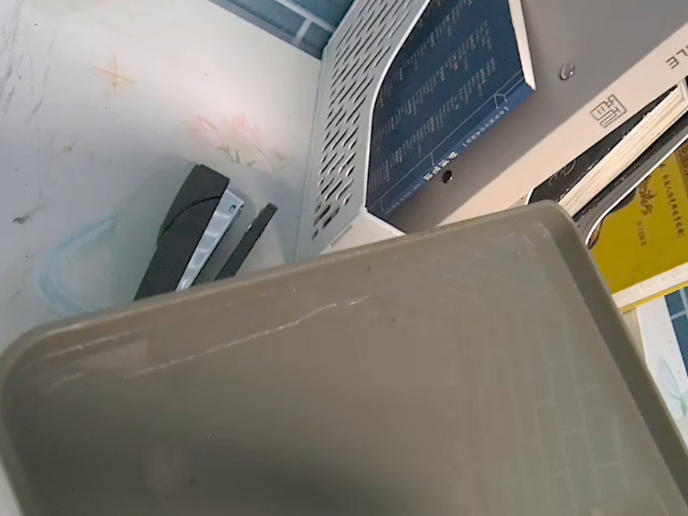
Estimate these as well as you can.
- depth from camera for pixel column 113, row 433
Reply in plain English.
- It's about 10.1 cm away.
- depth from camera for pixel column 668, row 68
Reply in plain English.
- It's about 27.5 cm away.
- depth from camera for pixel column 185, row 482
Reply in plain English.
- It's about 10.4 cm away.
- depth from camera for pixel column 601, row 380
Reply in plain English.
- It's about 19.0 cm away.
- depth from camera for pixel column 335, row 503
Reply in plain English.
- It's about 11.9 cm away.
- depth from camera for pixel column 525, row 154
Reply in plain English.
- It's about 32.0 cm away.
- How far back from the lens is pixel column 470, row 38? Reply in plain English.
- I'd say 35.5 cm.
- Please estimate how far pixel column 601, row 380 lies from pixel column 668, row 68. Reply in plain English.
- It's about 16.1 cm.
